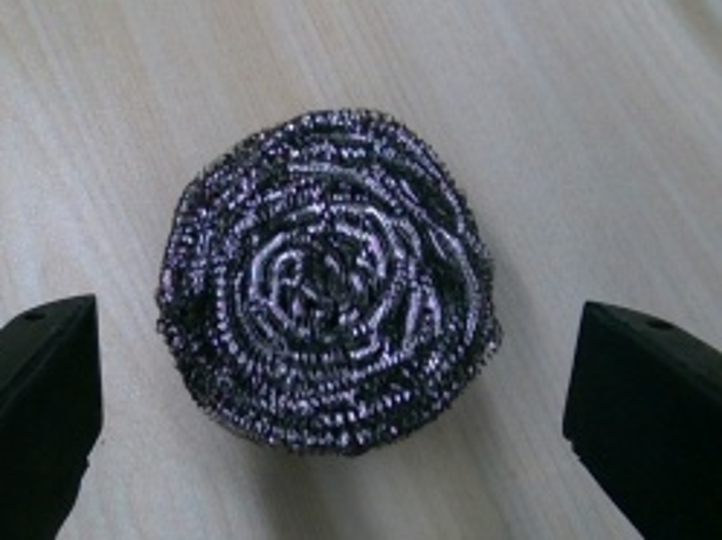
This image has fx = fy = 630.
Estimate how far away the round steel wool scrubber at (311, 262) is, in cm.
10.5
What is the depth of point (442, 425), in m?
0.13
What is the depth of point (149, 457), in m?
0.14
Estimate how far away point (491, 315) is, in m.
0.10
